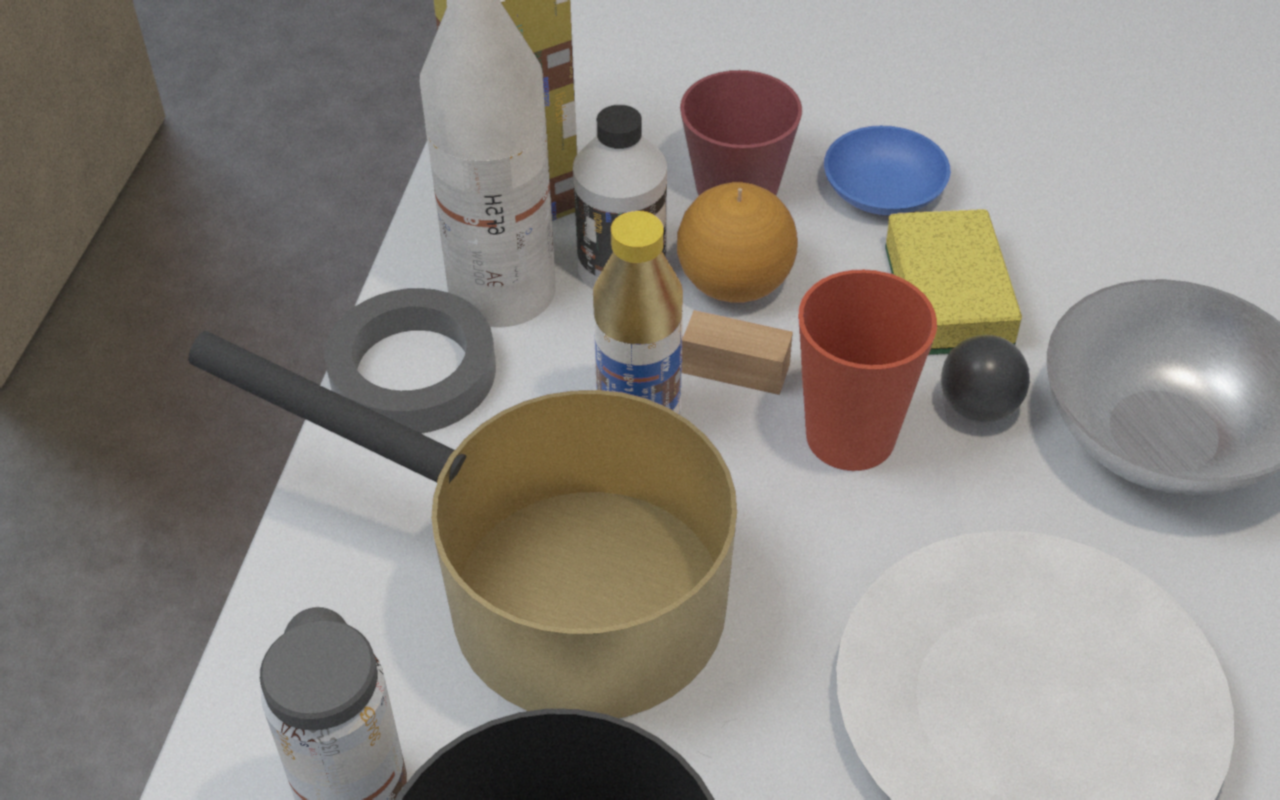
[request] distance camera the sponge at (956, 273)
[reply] The distance from the camera to the sponge at (956, 273) is 111.4 centimetres.
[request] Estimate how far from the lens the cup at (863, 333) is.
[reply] The range from the camera to the cup at (863, 333) is 103.6 centimetres.
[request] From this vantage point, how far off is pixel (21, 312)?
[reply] The distance between the lens and pixel (21, 312) is 221.8 centimetres.
